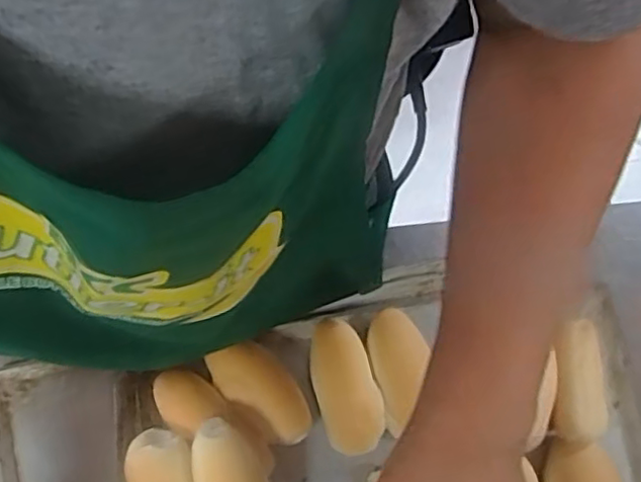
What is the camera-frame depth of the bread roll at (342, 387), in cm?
41.9
